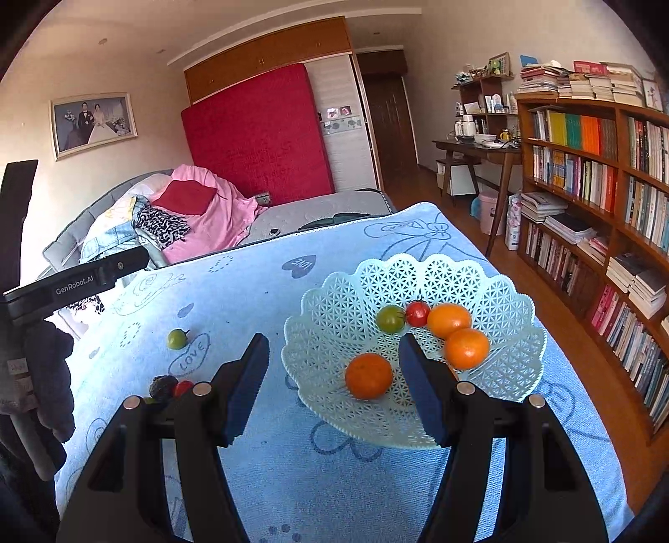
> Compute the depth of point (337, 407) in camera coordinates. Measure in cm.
approx. 16.1 centimeters
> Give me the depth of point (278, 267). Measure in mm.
approx. 452 millimeters
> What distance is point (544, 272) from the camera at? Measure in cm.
approx. 122.2 centimeters
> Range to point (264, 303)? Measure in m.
approx. 0.361 meters
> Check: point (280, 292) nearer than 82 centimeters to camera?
yep
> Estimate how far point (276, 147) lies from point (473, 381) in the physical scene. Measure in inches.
approx. 122.7 inches
